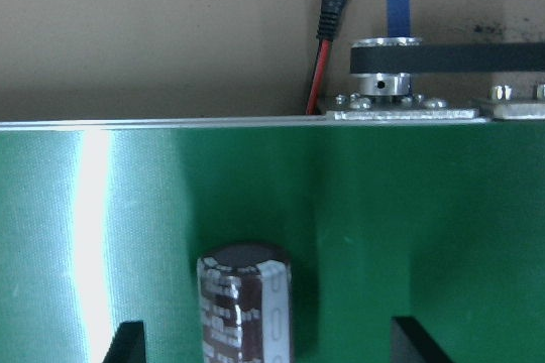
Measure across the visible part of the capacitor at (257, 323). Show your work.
Actual size ≈ 3.0 cm
Opposite edges: (202, 325), (290, 323)
Size in pixels = √((290 − 202)² + (325 − 323)²) = 88 px
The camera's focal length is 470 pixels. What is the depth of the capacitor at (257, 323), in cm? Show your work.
Distance = focal length × actual size ÷ size in pixels = 470 × 3.0 ÷ 88 = 16.0 cm
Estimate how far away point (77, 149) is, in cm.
16.7
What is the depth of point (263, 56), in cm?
22.0
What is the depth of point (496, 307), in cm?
16.3
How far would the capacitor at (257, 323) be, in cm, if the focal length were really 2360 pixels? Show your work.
Distance = focal length × actual size ÷ size in pixels = 2360 × 3.0 ÷ 88 = 80.5 cm
